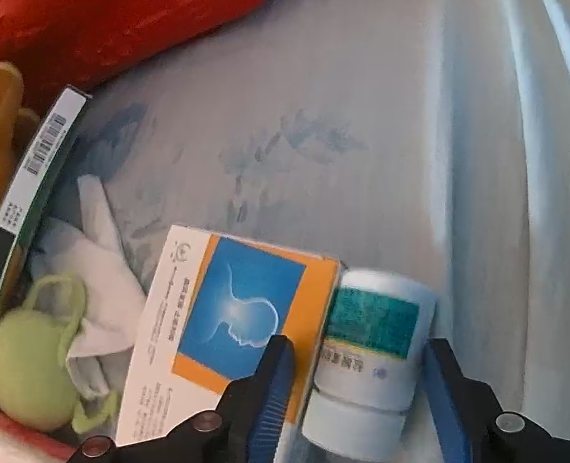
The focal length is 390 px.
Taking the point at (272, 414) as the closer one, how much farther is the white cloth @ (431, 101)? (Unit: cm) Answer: 6.3 cm
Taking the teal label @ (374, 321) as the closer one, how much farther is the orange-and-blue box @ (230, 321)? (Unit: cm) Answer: 2.1 cm
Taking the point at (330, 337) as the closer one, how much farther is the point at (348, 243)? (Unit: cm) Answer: 2.9 cm
